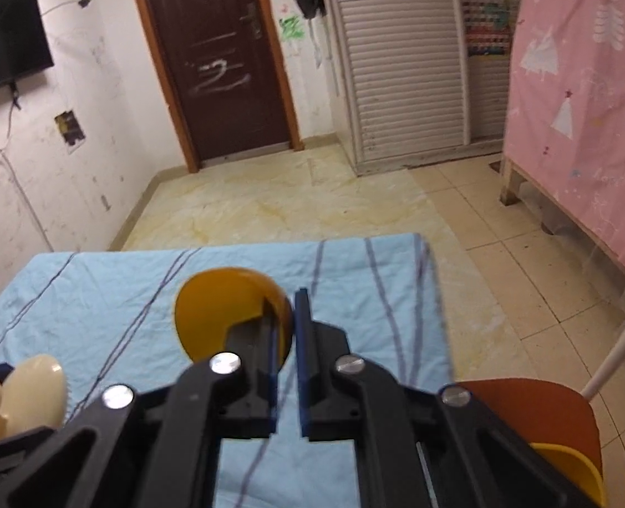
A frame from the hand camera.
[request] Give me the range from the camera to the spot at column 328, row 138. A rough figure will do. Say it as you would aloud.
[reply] Two hundred forty-six centimetres.
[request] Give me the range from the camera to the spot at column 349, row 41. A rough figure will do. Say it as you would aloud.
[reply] One hundred fifty-one centimetres.
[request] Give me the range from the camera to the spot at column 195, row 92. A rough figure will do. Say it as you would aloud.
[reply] Two hundred seventeen centimetres.
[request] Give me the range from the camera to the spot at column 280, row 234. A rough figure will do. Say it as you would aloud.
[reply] One hundred sixty-nine centimetres.
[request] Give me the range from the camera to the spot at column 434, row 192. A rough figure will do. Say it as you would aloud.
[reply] One hundred seventy-five centimetres.
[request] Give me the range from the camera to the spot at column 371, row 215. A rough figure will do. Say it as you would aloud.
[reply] One hundred sixty-nine centimetres.
